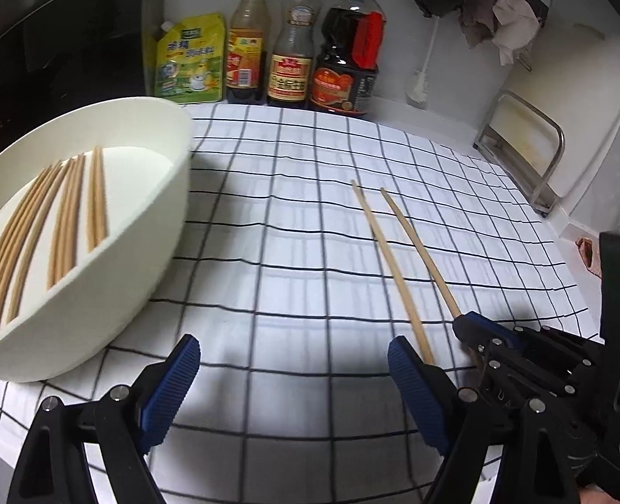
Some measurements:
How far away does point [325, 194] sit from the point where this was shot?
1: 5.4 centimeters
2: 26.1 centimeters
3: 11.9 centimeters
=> 2: 26.1 centimeters
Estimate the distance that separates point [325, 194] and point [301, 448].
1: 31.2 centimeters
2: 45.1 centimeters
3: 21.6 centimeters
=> 3: 21.6 centimeters
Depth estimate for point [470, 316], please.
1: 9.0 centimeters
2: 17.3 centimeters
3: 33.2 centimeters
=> 2: 17.3 centimeters
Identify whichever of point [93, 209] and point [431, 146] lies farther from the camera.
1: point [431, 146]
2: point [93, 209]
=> 1: point [431, 146]
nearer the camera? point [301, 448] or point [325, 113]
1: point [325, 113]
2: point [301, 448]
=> 2: point [301, 448]
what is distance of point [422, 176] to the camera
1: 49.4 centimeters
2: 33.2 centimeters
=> 2: 33.2 centimeters
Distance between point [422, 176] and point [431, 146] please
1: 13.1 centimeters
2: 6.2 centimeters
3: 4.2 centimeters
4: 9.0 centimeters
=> 4: 9.0 centimeters
